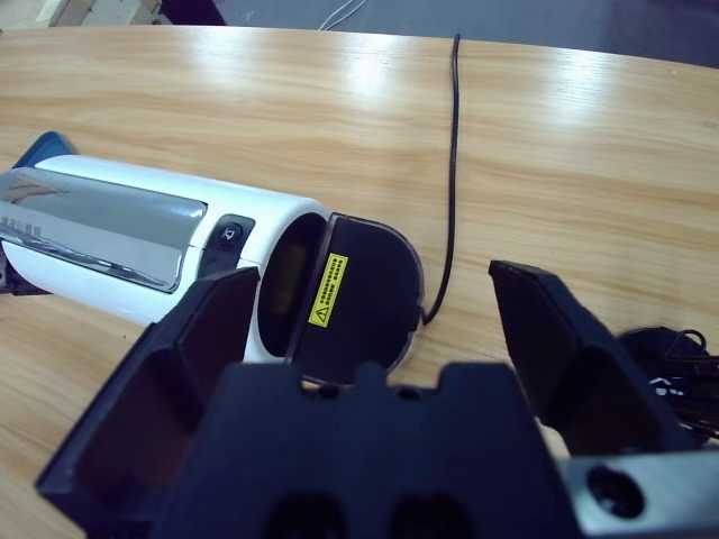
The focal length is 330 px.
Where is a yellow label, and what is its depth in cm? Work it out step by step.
Pixel: (320, 313)
Edge pixels: (317, 325), (339, 255)
Apparent size = √((339 − 317)² + (325 − 255)²) = 73 px
True size ≈ 4.5 cm
Depth = focal length × true size ÷ apparent size = 330 × 4.5 ÷ 73 = 20.3 cm
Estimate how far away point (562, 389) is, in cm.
8.1
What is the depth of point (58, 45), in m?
0.579
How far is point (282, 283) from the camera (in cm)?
20.4
